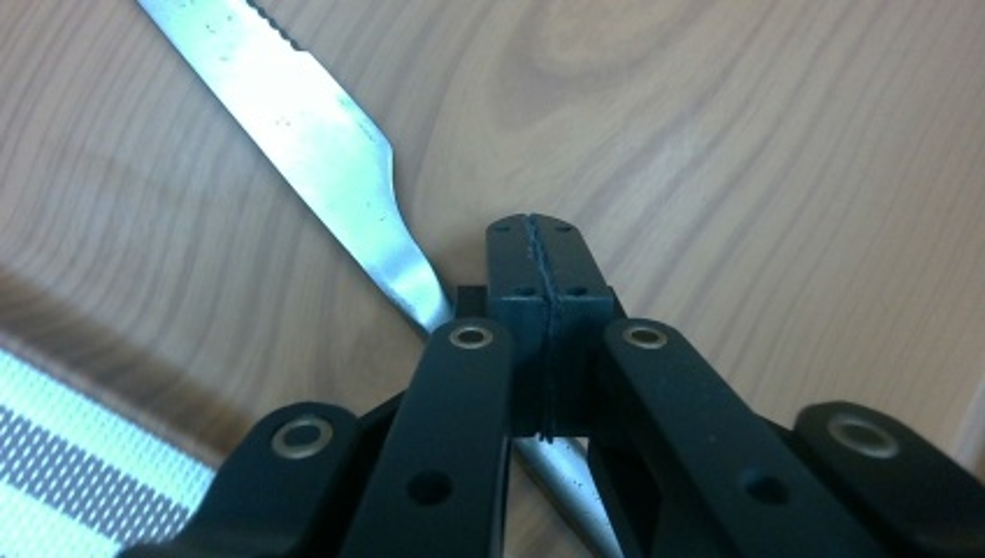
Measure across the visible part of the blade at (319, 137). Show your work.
True size ≈ 2.1 cm
Edges: (281, 170), (357, 105)
Apparent size = √((357 − 281)² + (170 − 105)²) = 100 px
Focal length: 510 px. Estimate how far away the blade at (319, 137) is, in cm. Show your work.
Distance from the camera = focal length × true size ÷ apparent size = 510 × 2.1 ÷ 100 = 10.7 cm
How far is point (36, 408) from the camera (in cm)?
9.7
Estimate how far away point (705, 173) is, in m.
0.121
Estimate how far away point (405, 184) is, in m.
0.108
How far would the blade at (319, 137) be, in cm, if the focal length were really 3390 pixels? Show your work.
Distance from the camera = focal length × true size ÷ apparent size = 3390 × 2.1 ÷ 100 = 71.2 cm
